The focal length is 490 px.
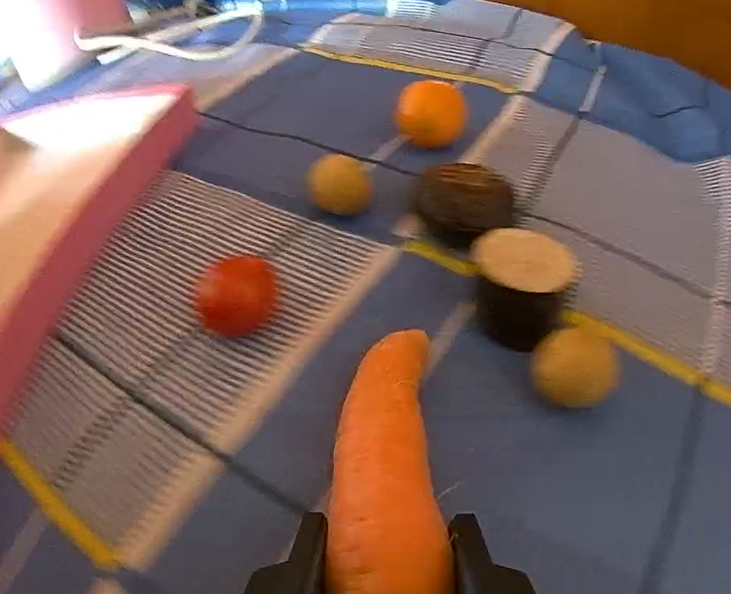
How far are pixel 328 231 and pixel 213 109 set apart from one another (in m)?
0.153

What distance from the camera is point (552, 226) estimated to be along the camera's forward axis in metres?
0.205

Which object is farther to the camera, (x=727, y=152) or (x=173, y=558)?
(x=727, y=152)

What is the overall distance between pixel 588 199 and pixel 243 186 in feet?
0.543

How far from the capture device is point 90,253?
0.198 m

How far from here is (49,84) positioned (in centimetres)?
42.8

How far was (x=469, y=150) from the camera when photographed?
9.71 inches

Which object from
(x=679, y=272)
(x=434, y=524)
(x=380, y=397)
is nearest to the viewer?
(x=434, y=524)

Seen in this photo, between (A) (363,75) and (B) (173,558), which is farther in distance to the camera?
(A) (363,75)

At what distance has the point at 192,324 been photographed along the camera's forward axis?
7.00 inches

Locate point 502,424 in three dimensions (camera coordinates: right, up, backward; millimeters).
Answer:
(42, -38, -144)

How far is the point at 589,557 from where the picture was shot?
0.113m

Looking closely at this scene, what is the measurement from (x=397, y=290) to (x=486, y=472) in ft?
0.251

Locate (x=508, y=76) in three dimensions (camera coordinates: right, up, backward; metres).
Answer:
(0.090, 0.149, -0.292)

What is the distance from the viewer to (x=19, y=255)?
216 mm

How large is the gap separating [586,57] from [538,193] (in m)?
0.165

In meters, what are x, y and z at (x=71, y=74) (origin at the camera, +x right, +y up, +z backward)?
(-0.317, 0.261, -0.431)

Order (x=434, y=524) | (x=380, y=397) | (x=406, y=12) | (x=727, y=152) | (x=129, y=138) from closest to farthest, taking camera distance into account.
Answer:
(x=434, y=524)
(x=380, y=397)
(x=727, y=152)
(x=129, y=138)
(x=406, y=12)

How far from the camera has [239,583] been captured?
11.3 centimetres

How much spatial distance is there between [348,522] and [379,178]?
6.70 inches

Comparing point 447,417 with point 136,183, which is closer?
point 447,417

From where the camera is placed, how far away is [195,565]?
116 millimetres

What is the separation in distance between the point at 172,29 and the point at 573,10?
1.300ft
